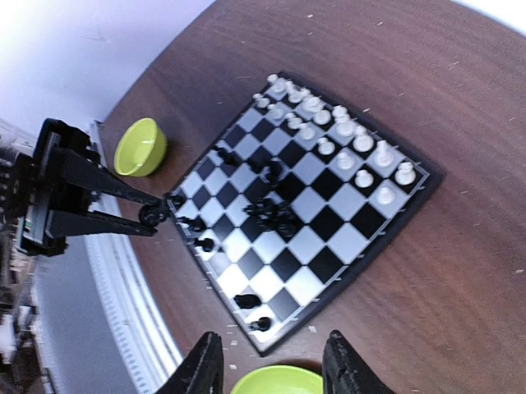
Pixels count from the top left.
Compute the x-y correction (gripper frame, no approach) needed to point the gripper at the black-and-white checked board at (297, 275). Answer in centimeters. right by 3.0 cm, down by 10.9 cm
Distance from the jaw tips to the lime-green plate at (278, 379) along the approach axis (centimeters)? 9.8 cm
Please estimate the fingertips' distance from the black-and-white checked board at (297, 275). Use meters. 0.204 m
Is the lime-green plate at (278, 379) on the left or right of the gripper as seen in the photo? right
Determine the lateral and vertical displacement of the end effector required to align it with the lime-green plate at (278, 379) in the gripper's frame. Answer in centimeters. right by 1.0 cm, down by 20.9 cm
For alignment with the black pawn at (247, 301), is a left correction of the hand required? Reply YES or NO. YES
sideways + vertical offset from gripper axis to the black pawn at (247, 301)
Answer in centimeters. left by 2.3 cm, down by 13.8 cm
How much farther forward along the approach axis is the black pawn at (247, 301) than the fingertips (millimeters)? 159 mm
